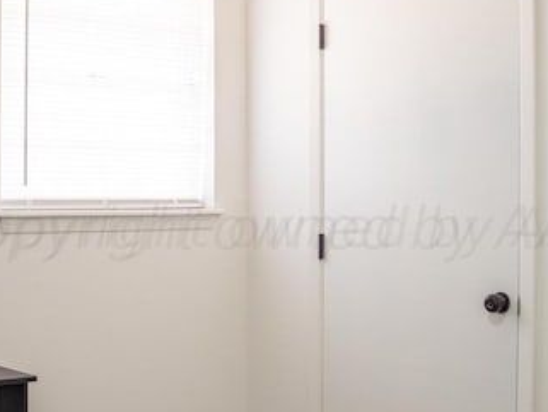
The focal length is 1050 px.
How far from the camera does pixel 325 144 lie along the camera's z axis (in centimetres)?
409

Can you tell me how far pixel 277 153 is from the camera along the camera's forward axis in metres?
4.27

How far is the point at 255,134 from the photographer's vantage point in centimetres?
438

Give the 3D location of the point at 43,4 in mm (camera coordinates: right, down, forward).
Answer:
(-843, -739, 3804)

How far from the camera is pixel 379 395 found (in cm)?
392

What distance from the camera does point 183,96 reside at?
4.26 metres

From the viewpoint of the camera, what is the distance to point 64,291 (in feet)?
12.5

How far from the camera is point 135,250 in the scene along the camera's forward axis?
4036mm

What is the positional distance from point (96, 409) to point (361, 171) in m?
1.34

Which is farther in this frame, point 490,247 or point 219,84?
point 219,84

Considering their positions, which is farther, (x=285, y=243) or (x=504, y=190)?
(x=285, y=243)

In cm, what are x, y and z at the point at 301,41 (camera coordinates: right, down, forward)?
(11, -65, 418)

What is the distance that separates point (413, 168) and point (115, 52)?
3.99ft

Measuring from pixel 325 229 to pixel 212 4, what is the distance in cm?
104

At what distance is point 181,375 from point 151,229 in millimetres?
604

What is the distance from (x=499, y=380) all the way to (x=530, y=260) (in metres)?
0.42

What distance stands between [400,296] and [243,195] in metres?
0.89

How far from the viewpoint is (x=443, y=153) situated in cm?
373

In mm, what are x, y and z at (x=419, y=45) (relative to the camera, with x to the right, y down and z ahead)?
(510, -567, 3787)

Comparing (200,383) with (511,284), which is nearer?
(511,284)

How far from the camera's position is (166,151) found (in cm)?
420
